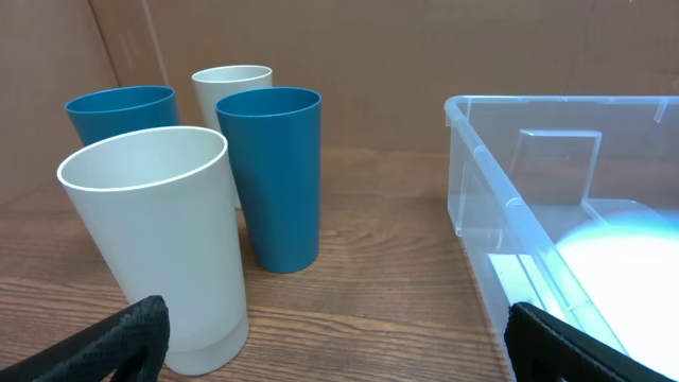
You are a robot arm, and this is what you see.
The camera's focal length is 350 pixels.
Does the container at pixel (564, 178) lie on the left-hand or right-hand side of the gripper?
Right

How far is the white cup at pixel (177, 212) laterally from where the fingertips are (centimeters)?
Left by 8.6 cm

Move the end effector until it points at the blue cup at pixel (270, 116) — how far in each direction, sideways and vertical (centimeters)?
Left by 5.2 cm, up by 1.1 cm

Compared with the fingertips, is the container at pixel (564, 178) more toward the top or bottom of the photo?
Top

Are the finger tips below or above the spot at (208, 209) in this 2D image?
Below

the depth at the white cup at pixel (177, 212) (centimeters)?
18.2 cm

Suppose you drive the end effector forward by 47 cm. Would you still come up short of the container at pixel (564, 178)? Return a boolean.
False

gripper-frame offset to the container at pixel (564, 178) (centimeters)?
Right by 27.2 cm, down by 9.6 cm, forward by 31.1 cm

